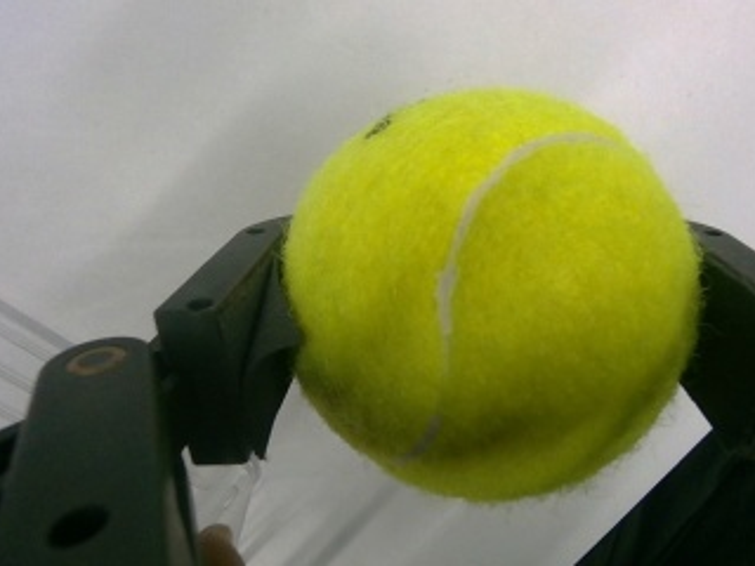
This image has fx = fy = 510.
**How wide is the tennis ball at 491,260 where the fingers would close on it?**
65 mm

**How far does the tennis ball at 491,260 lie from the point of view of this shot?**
70 mm

